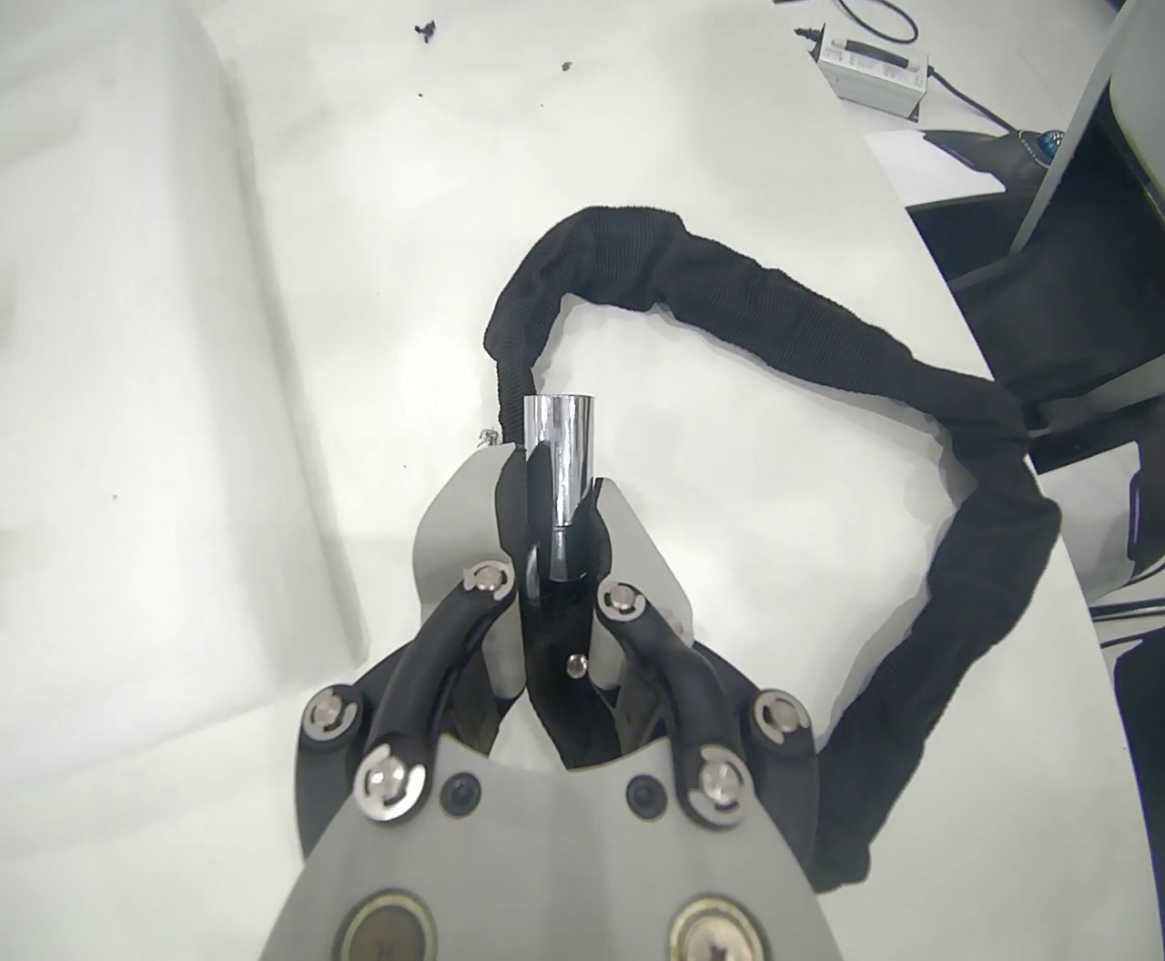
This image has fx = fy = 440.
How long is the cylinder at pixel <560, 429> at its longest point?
around 5.0 cm
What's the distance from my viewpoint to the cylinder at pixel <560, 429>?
around 11.7 cm
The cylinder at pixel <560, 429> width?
around 1.7 cm
